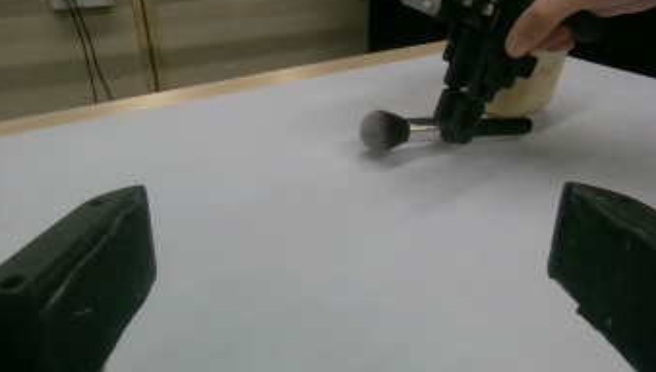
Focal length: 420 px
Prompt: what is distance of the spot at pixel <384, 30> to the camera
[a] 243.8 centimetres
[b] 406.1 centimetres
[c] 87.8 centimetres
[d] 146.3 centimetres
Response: d

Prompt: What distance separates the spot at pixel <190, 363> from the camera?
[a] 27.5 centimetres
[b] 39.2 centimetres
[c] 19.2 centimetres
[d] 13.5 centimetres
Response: c

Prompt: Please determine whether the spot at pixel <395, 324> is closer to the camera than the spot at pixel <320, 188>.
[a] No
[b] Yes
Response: b

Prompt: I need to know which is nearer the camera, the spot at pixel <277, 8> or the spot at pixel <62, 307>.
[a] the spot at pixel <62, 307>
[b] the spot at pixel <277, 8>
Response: a

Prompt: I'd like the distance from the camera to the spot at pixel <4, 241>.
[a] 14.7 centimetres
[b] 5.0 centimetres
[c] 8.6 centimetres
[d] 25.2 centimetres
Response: d

